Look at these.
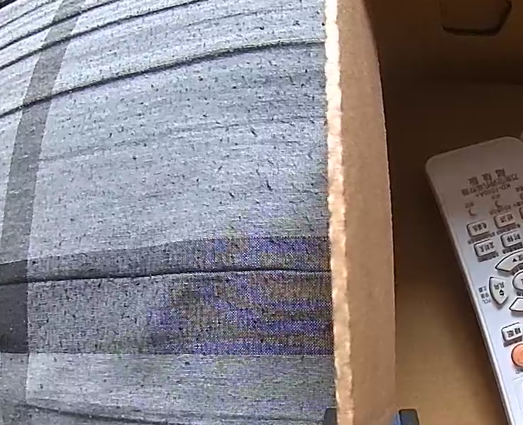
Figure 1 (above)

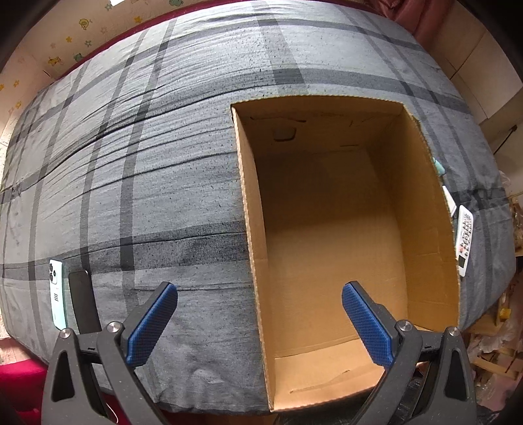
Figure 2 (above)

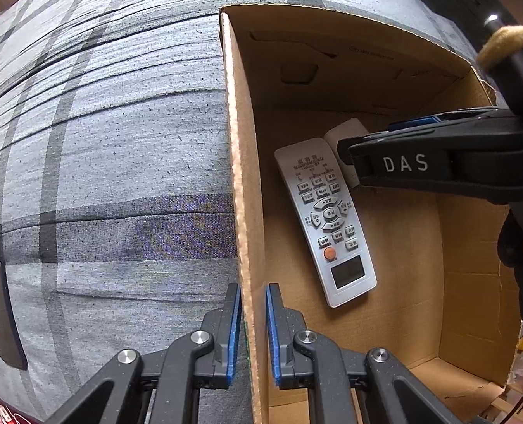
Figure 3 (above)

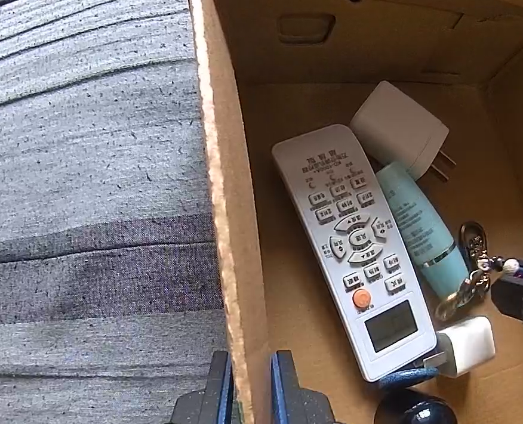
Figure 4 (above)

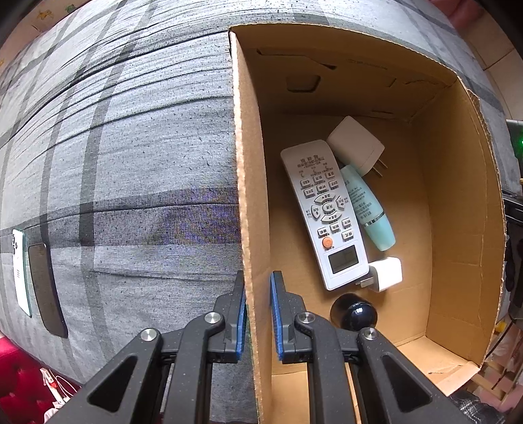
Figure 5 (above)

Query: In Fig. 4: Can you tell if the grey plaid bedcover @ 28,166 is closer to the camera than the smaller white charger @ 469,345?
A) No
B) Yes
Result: A)
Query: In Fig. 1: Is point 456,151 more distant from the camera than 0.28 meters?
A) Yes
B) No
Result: B)
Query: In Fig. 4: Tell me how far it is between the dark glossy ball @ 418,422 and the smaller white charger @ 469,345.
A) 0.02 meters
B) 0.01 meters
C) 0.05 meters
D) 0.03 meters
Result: C)
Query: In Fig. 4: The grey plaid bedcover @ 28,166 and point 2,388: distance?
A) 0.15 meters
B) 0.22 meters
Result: A)
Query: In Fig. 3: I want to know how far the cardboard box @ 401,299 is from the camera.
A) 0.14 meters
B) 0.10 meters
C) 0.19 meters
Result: C)
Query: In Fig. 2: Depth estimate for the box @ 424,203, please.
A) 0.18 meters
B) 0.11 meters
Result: A)
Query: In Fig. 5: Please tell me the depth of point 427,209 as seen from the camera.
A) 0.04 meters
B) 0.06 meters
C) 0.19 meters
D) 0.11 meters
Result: C)
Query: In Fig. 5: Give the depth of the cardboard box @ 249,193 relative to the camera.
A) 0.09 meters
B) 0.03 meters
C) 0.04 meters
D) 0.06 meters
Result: A)
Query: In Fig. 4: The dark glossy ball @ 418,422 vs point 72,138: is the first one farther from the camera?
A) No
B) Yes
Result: A)
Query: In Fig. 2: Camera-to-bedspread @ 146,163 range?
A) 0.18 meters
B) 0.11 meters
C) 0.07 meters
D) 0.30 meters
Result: D)
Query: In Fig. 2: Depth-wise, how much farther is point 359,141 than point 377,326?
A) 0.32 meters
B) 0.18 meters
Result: B)
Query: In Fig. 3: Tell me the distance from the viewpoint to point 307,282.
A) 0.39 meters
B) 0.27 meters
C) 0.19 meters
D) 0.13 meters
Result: C)
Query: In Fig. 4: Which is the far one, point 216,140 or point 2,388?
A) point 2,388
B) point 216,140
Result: A)
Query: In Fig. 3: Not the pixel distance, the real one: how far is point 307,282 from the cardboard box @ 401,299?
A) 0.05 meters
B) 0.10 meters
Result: B)
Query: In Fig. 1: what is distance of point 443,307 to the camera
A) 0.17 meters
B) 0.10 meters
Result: A)
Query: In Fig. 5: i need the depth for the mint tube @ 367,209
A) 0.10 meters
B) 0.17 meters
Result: B)
